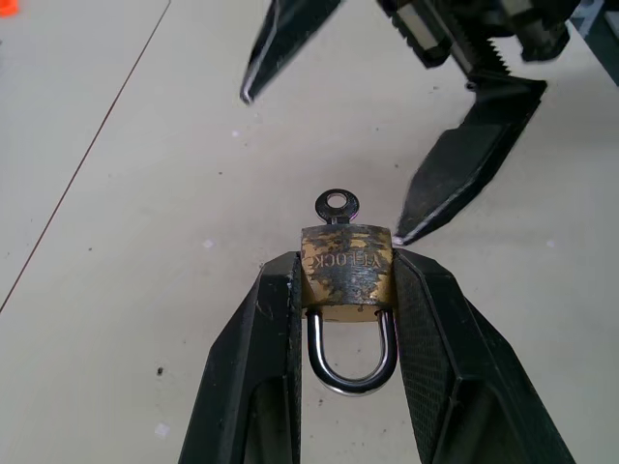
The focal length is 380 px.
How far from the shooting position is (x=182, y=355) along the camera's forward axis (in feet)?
0.567

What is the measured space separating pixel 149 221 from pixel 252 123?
0.330ft

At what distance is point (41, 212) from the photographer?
221 millimetres

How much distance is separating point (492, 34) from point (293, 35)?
74 millimetres

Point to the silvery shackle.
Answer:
[353, 367]

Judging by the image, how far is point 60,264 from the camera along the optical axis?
201 millimetres

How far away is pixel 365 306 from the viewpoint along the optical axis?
0.297 ft

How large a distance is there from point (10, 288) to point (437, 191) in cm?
21.0

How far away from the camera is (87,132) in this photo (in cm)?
26.1

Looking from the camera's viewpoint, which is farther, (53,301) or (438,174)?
(53,301)

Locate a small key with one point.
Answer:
[336, 205]

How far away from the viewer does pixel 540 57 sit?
0.118 metres

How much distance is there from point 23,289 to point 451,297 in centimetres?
21.1

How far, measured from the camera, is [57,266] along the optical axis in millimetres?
201

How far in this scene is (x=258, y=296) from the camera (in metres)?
0.074

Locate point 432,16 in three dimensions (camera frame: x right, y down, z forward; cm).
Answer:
(4.1, -7.3, 12.7)

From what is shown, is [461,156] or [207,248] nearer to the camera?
[461,156]

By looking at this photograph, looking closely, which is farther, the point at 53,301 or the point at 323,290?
the point at 53,301

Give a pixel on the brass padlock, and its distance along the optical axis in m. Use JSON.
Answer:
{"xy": [347, 262], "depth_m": 0.094}

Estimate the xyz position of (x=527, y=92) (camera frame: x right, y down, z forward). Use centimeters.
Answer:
(7.5, -4.8, 12.9)
